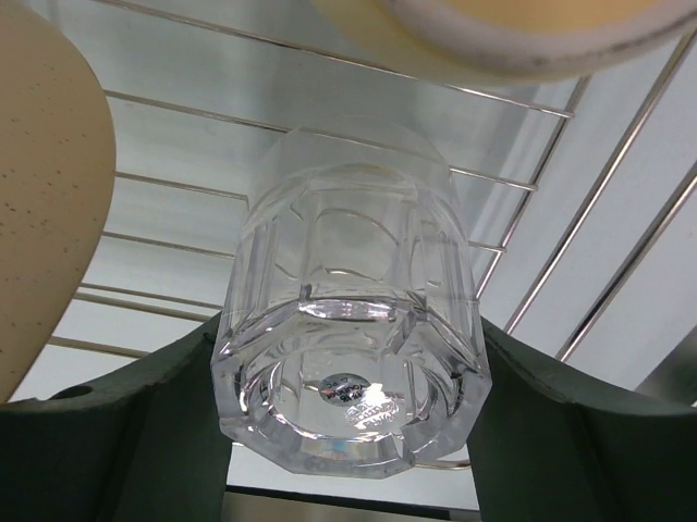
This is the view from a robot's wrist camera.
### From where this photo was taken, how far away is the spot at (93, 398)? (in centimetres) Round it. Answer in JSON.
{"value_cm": 7}

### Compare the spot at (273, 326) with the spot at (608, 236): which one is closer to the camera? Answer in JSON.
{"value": "spot at (273, 326)"}

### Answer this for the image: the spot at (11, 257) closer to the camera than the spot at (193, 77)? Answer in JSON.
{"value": true}

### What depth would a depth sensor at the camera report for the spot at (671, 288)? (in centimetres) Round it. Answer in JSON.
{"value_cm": 22}

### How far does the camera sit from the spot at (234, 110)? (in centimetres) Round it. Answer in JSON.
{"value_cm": 17}

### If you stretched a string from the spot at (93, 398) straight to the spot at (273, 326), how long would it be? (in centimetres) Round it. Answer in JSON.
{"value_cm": 4}

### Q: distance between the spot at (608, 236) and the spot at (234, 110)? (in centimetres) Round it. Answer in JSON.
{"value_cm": 18}

